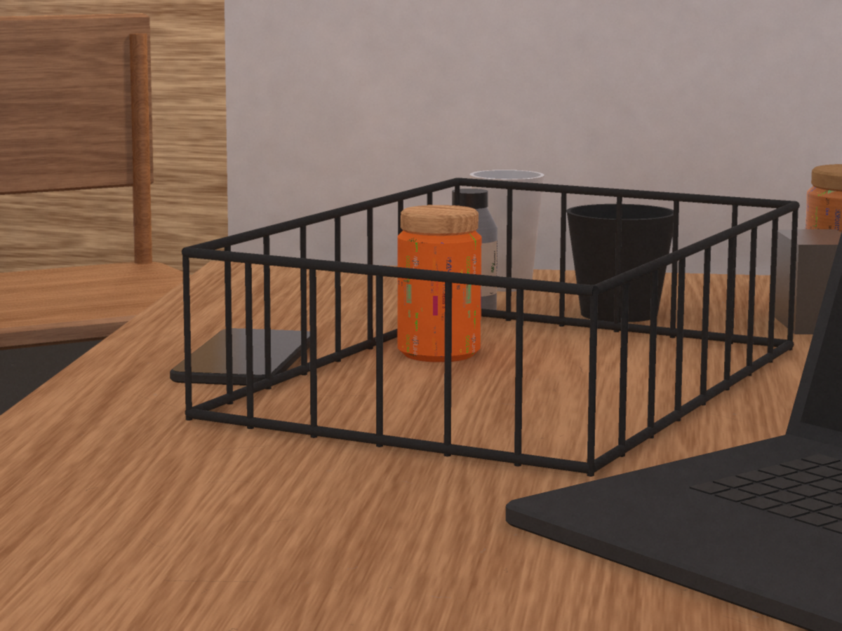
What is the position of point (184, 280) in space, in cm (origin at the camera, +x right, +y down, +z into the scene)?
(-15.3, -2.3, 129.7)

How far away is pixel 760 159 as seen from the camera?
196.0 cm

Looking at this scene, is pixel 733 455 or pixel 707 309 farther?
pixel 707 309

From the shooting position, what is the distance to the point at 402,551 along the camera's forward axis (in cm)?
104.7

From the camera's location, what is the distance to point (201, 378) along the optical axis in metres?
1.415

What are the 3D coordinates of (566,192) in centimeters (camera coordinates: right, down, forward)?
(11.6, -9.8, 159.5)

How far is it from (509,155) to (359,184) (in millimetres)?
154

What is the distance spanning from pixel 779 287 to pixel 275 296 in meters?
0.431

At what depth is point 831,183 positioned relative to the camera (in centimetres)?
165.7

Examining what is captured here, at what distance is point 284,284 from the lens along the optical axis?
5.898ft

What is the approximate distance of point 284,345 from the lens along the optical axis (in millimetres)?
1503

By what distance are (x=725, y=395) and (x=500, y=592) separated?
44.6 centimetres

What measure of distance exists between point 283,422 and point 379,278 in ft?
0.400

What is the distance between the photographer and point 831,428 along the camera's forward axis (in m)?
1.216

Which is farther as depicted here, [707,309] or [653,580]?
[707,309]

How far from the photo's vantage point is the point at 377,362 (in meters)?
1.241

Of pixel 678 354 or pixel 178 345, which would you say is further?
pixel 178 345
